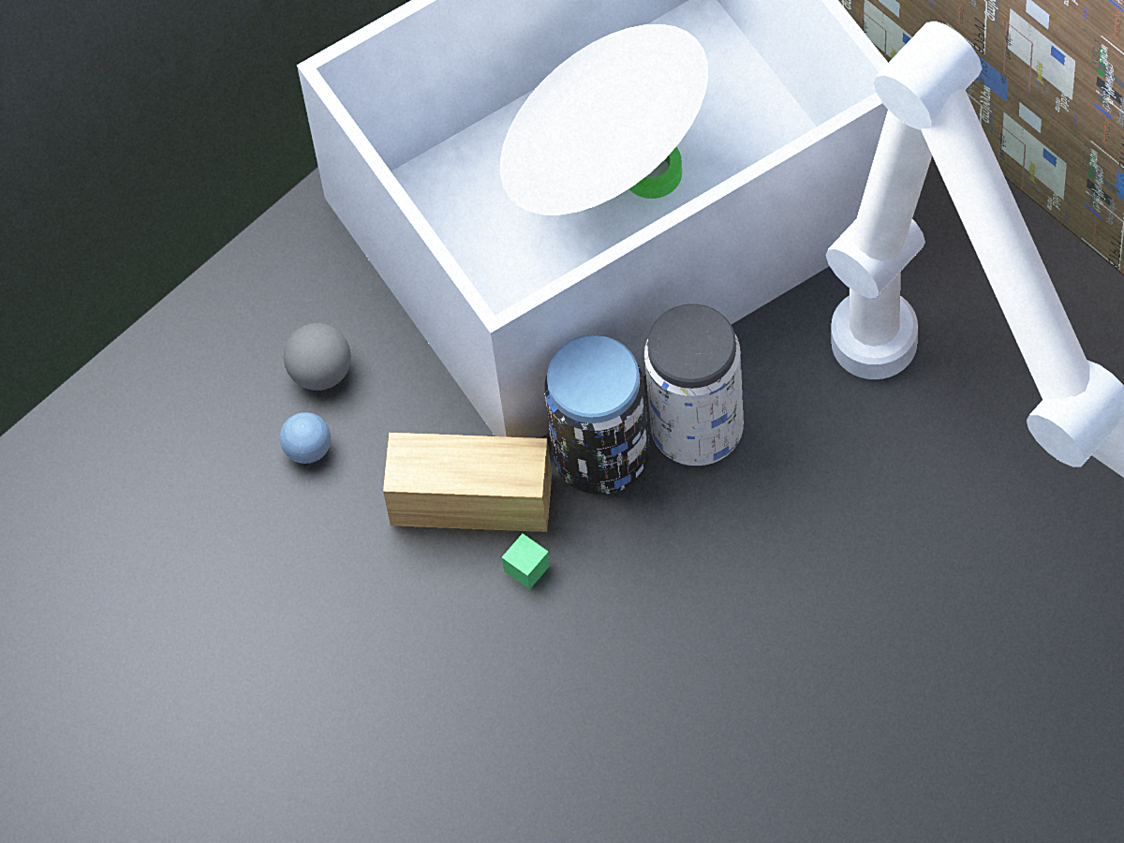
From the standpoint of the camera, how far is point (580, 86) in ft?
12.362

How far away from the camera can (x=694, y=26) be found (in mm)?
3908

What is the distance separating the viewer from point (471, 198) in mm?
3842

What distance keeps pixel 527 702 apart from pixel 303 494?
270 mm

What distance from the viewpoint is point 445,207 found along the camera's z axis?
12.597 feet

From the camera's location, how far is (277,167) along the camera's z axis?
4.421 metres

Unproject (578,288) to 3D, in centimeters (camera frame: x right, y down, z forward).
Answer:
(1.3, -10.7, 356.1)

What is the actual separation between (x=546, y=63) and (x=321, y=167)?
0.225 meters

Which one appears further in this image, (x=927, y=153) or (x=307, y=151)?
(x=307, y=151)

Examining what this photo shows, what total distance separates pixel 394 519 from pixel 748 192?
1.327ft

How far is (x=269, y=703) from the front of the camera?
11.948ft

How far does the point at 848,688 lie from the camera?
3.618m

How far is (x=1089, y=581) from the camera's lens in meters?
3.649

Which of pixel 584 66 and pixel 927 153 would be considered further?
pixel 584 66

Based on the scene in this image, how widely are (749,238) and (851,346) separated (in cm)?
13.5

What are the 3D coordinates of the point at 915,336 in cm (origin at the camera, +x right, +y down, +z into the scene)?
(29.5, -7.1, 372.5)

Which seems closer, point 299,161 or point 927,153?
point 927,153
